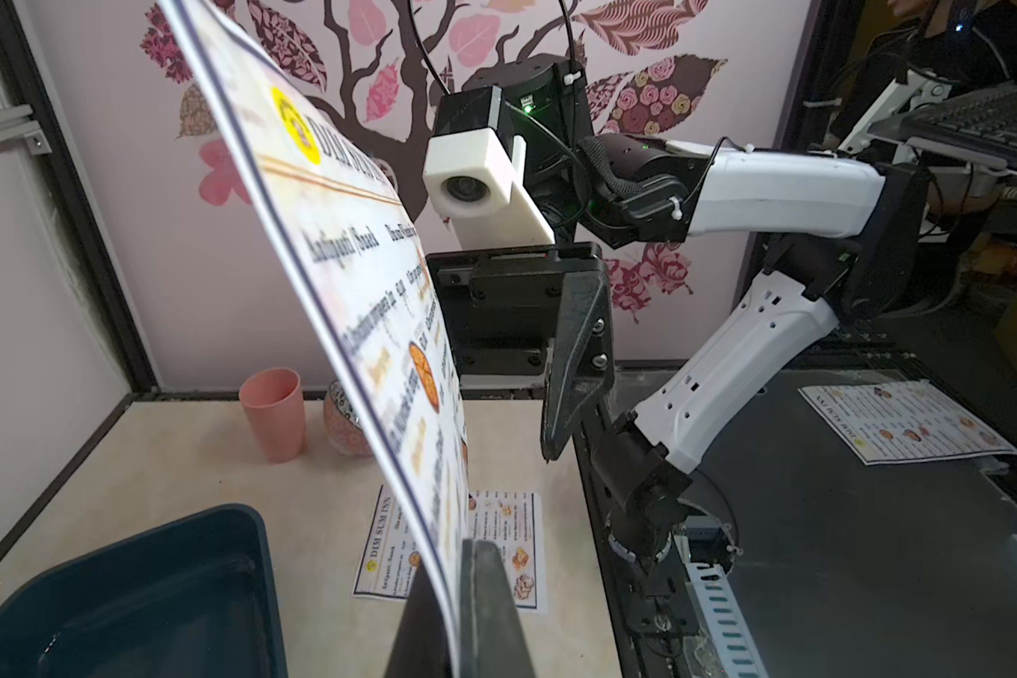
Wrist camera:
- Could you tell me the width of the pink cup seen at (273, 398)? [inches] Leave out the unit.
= 2.8
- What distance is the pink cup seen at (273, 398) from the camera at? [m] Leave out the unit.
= 0.720
